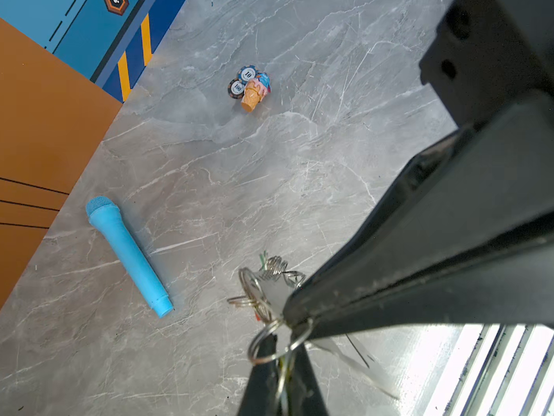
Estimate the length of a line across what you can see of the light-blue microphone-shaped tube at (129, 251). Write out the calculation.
Actual size ≈ 23.1 cm
Edge pixels: (92, 198), (171, 310)
Apparent size = sqrt((171 - 92)^2 + (310 - 198)^2) = 137 px
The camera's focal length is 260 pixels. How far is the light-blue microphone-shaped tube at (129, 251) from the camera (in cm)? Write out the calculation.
Depth = focal length * actual size / apparent size = 260 * 23.1 / 137 = 43.8 cm
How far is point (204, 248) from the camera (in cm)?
45.3
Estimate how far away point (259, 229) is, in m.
0.439
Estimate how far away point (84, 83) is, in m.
0.472
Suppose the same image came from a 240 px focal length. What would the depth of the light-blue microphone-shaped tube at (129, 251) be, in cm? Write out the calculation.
Depth = focal length * actual size / apparent size = 240 * 23.1 / 137 = 40.5 cm
